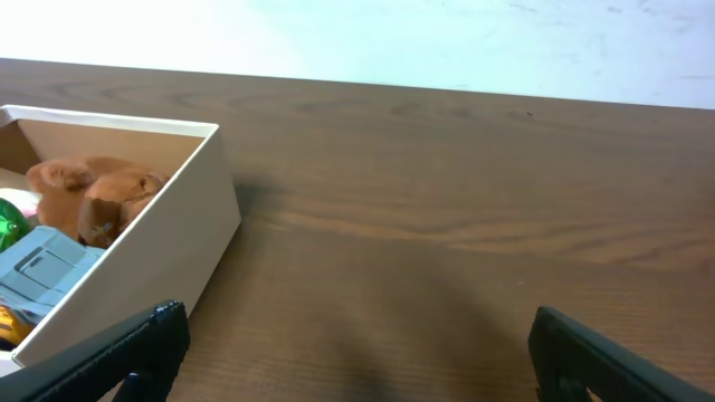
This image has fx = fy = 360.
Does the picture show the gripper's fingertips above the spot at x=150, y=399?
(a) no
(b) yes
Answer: b
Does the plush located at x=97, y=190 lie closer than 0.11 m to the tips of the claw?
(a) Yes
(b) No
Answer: b
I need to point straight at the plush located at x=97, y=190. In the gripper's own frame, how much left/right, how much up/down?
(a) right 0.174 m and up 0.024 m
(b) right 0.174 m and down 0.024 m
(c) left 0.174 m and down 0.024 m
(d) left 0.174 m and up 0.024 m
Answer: c
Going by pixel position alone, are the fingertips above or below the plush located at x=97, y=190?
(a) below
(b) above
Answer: a
